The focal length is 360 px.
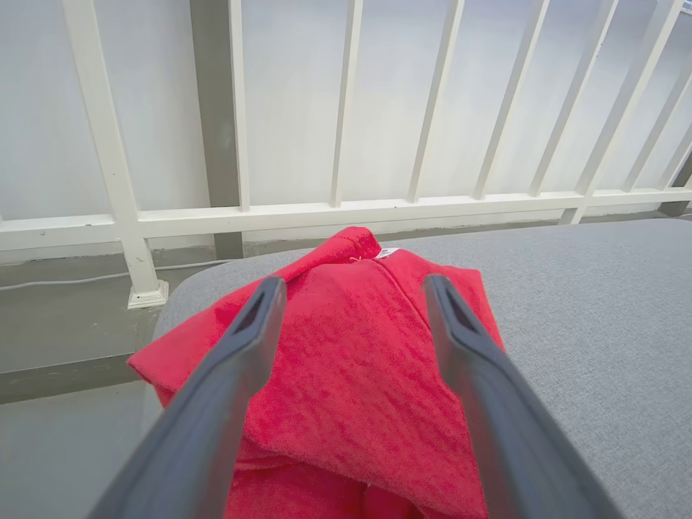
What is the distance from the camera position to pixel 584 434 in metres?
0.248

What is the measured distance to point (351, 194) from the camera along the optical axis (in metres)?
1.004

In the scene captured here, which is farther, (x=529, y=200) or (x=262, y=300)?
(x=529, y=200)

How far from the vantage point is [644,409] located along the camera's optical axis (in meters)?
0.269

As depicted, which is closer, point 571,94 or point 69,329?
point 69,329

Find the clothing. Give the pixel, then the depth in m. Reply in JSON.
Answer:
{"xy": [349, 390], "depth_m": 0.154}

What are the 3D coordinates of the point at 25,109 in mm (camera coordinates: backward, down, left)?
(-671, -300, 642)

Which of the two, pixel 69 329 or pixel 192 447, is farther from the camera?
pixel 69 329

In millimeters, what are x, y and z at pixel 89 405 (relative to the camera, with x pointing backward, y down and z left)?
(-589, 251, 440)

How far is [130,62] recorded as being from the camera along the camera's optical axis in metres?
0.696

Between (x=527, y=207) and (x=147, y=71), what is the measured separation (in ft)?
3.118

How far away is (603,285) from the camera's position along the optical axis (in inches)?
16.01

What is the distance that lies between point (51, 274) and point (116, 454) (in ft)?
1.499

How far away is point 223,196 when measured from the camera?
0.846 m

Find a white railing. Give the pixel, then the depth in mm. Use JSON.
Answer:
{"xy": [120, 179], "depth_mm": 575}

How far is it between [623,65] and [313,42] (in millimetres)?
831

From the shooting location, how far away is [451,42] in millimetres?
640

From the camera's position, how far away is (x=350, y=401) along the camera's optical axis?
152 millimetres

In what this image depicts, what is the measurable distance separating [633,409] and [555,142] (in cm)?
76.6
